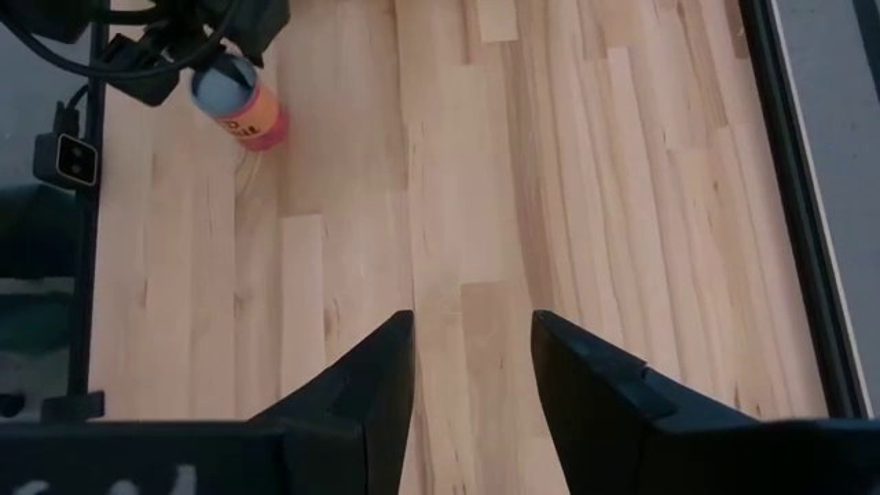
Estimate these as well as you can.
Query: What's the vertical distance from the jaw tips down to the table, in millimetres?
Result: 345mm
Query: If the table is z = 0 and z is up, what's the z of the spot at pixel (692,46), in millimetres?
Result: 0mm
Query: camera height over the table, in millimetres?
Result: 456mm
